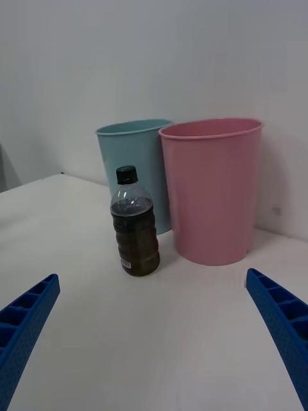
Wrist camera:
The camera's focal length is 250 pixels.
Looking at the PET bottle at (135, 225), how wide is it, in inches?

about 2.7 in

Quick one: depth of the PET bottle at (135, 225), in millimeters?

about 387 mm

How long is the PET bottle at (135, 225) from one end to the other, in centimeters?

about 18.5 cm

